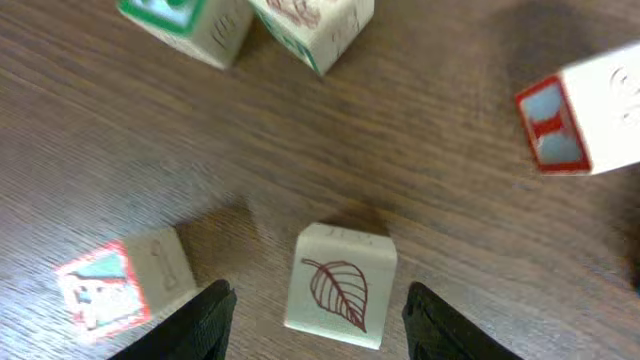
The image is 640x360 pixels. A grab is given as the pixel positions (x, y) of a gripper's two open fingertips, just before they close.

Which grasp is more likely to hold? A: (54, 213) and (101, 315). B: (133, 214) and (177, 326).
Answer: B

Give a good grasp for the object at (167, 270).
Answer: [[113, 196], [183, 355]]

